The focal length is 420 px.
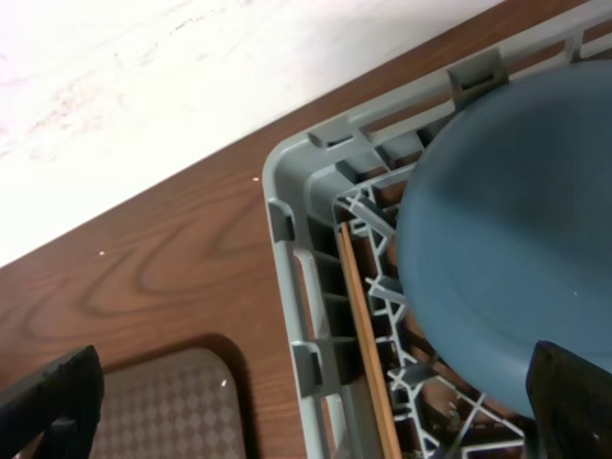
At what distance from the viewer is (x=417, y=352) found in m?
0.30

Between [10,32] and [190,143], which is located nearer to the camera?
[10,32]

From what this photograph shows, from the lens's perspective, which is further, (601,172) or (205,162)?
(205,162)

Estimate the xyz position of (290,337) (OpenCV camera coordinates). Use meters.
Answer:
(-0.009, 0.065, 0.249)

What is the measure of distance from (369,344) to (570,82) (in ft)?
0.67

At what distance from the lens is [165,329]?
0.43 meters

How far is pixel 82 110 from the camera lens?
35.7 cm

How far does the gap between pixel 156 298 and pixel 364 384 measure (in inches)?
10.06

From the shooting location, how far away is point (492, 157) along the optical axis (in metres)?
0.21

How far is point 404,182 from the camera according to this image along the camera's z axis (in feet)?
1.09

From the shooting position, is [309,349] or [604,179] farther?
[309,349]

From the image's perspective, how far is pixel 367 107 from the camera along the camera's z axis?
0.845 ft

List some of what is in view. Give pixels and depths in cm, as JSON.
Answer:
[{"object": "chopstick", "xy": [358, 318], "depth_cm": 31.0}]

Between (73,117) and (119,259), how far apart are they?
0.18 meters

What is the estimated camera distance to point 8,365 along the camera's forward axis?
54.0 cm

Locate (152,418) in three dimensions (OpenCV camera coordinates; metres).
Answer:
(-0.149, 0.184, 0.405)

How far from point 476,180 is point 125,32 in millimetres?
261

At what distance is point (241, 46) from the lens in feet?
1.08
